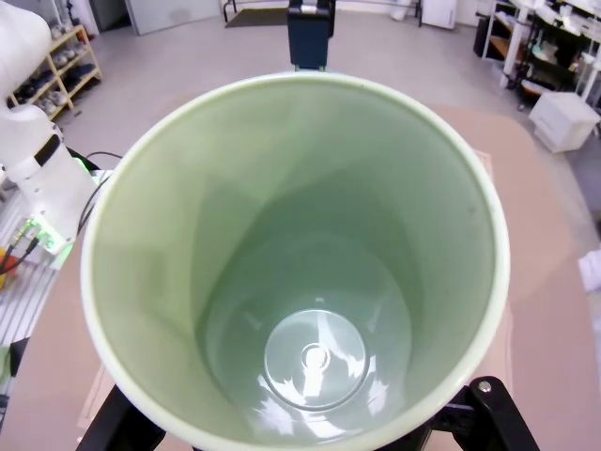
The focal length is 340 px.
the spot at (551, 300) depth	0.27 m
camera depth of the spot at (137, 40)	3.09 m
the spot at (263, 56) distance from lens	2.46 m
